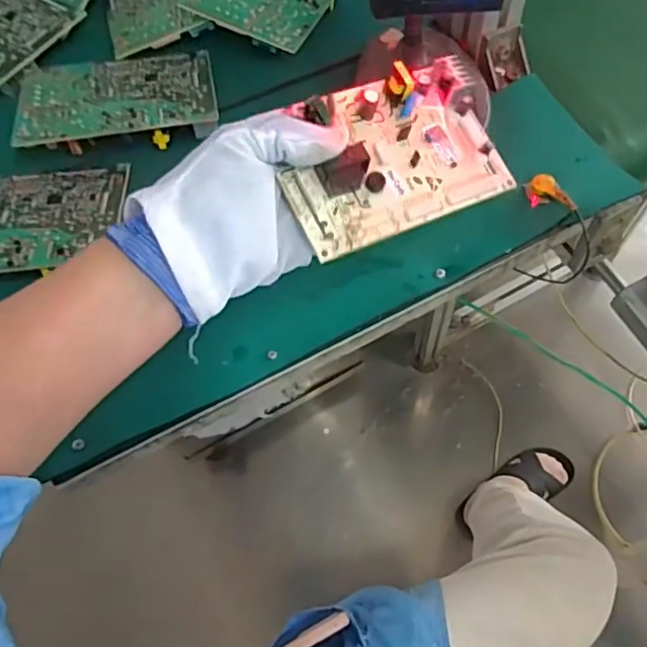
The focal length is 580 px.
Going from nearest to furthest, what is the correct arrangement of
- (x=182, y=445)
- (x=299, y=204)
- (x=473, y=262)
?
(x=299, y=204), (x=473, y=262), (x=182, y=445)

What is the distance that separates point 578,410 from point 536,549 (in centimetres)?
63.0

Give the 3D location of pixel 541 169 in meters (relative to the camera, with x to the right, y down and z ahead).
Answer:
(0.166, -0.117, 0.424)

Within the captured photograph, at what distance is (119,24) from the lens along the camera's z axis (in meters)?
0.504

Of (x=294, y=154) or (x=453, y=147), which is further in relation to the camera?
(x=453, y=147)

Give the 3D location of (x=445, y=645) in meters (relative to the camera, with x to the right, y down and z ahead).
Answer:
(0.105, 0.276, 0.489)

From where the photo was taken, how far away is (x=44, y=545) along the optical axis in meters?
0.945

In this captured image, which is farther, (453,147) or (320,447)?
(320,447)

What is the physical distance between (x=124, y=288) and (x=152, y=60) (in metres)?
0.274

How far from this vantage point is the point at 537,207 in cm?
40.8

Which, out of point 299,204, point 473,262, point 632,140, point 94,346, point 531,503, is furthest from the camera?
point 531,503

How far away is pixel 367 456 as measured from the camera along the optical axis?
3.612 ft

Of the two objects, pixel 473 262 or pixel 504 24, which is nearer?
pixel 473 262

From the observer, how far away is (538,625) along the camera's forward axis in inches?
21.56

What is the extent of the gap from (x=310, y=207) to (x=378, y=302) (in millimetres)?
88

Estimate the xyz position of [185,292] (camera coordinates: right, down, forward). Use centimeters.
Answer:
(-6.8, -1.6, 30.3)

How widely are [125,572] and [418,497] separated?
1.679 ft

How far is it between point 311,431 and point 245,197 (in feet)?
2.783

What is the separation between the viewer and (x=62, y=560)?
0.962m

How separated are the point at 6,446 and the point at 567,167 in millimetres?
394

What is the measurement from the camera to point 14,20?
0.500 m

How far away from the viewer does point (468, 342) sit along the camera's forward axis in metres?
1.180

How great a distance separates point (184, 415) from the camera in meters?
0.365
